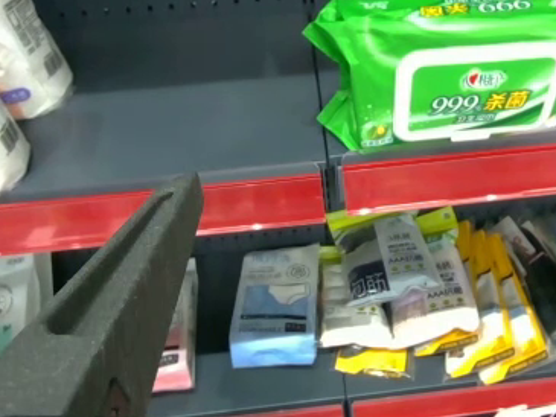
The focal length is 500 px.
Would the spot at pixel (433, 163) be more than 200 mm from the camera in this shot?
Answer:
Yes.
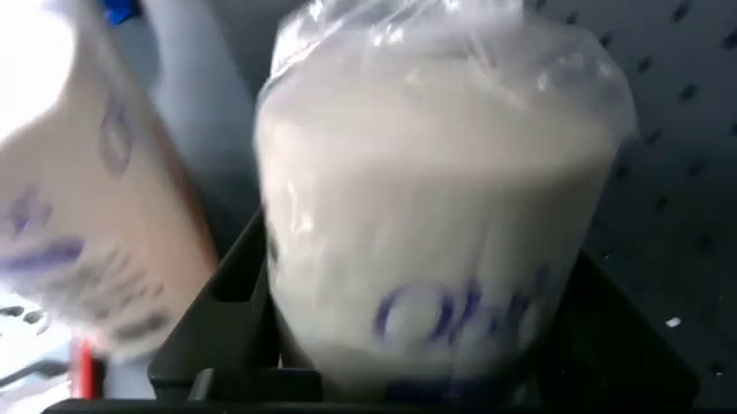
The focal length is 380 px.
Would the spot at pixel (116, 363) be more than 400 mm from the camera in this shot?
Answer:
No.
